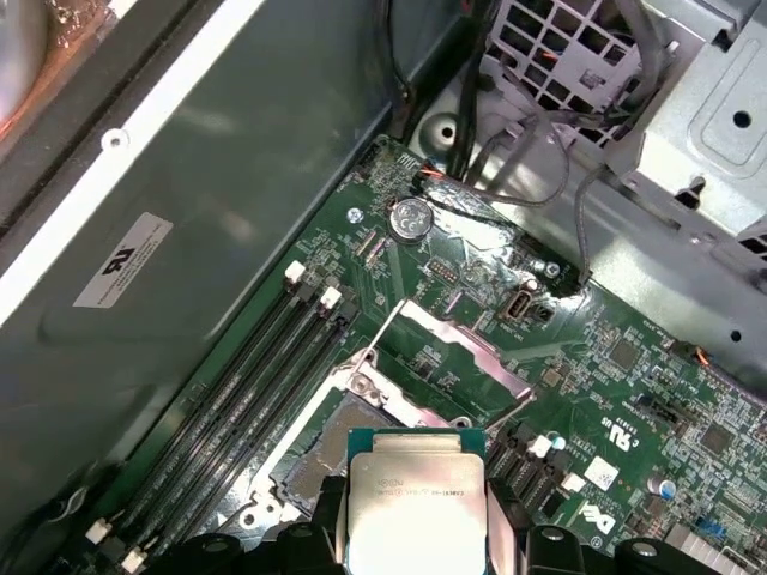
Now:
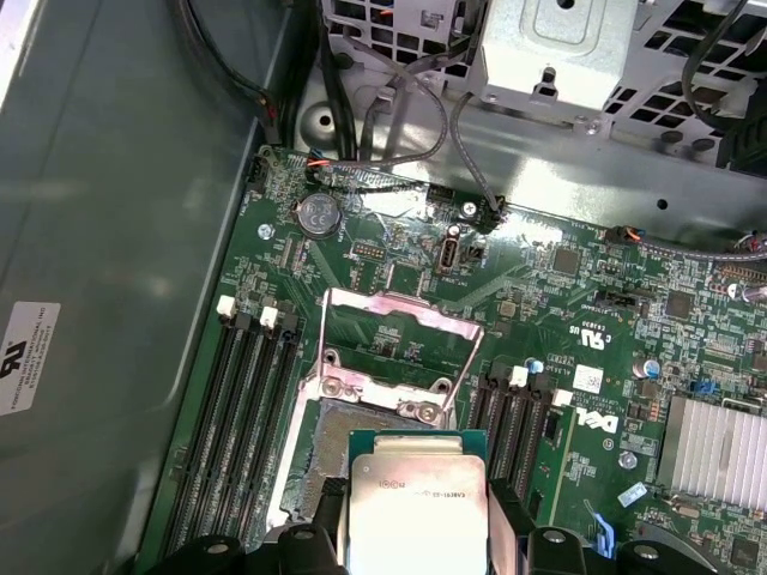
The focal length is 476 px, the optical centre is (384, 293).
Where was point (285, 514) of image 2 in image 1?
[271, 483]
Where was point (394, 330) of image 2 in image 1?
[438, 354]
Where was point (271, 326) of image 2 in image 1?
[329, 307]
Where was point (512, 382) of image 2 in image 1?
[531, 449]
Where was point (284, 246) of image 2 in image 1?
[366, 235]
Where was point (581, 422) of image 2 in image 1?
[580, 511]
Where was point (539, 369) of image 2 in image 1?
[561, 446]
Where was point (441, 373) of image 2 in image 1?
[466, 412]
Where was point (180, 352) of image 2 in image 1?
[235, 297]
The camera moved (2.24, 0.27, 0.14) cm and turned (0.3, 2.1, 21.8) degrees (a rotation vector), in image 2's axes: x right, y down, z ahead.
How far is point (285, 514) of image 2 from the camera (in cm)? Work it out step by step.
Same point in image 1: (271, 483)
Lens distortion: small
Corrected for the turn = (271, 483) rotated by (-0.3, -2.1, -21.8) degrees = (333, 519)
Parallax in x = 333 - 285 = 48 px
Pixels from centre = 333 - 384 = -51 px
Depth = (focal length · move right - pixels from centre · move ahead) / parallax = (476 · 2.24 - (-51) · 0.14) / 48 = (1066.24 - (-7.14)) / 48 = 1073.38 / 48 = 22.4 cm
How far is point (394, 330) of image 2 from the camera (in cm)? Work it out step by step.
Same point in image 1: (438, 354)
Lens distortion: small
Corrected for the turn = (438, 354) rotated by (-0.3, -2.1, -21.8) degrees = (440, 335)
Parallax in x = 440 - 394 = 46 px
Pixels from centre = 440 - 384 = 56 px
Depth = (focal length · move right - pixels from centre · move ahead) / parallax = (476 · 2.24 - 56 · 0.14) / 46 = (1066.24 - 7.84) / 46 = 1058.4 / 46 = 23.0 cm
